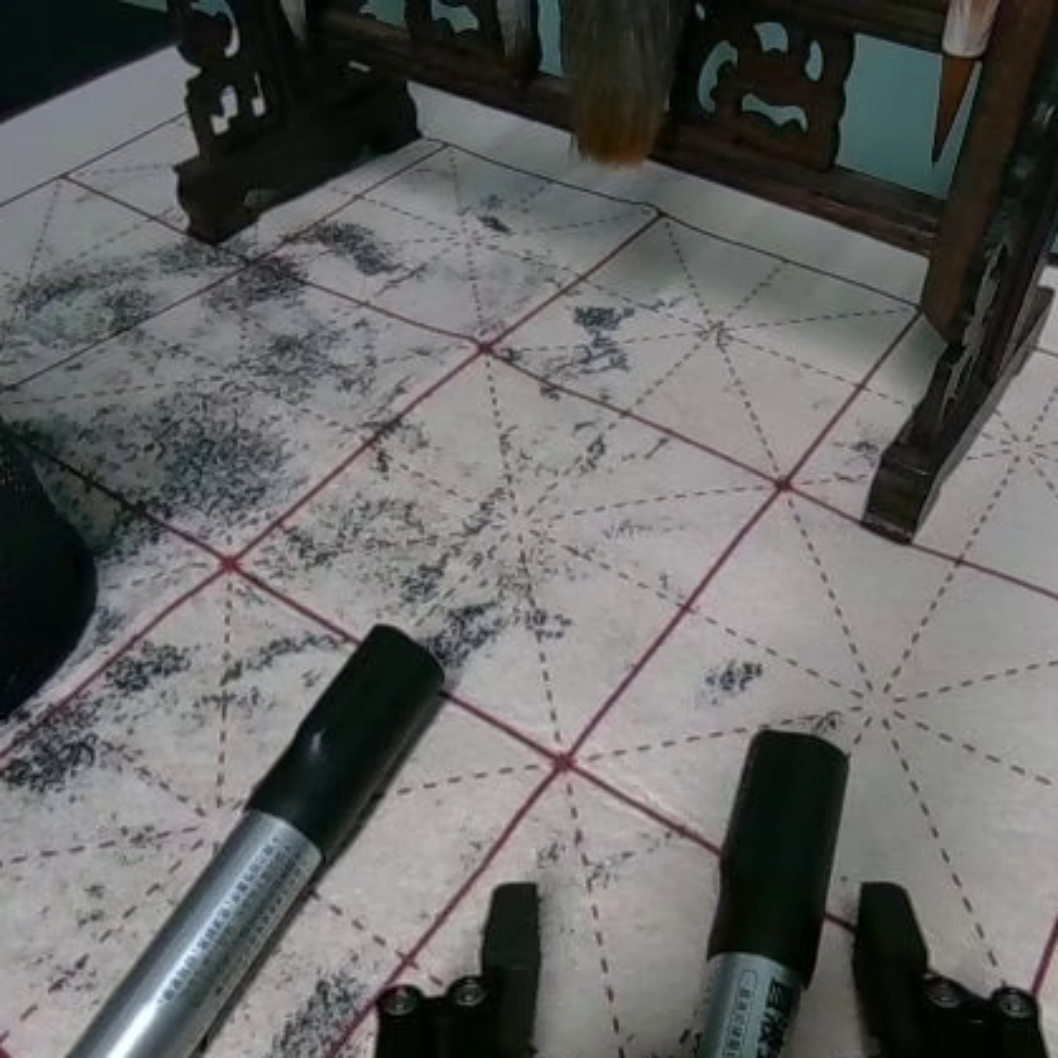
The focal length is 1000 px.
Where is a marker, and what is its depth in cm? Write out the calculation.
Position in the image: (319, 789)
Edge pixels: (173, 916), (249, 970)
Span in the image = sqrt((249 - 173)^2 + (970 - 916)^2) = 93 px
Physical span: about 1.6 cm
Depth = focal length * physical span / span in the image = 1000 * 1.6 / 93 = 17.2 cm
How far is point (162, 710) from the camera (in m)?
0.21
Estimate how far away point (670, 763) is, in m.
0.21
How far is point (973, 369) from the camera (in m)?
0.24
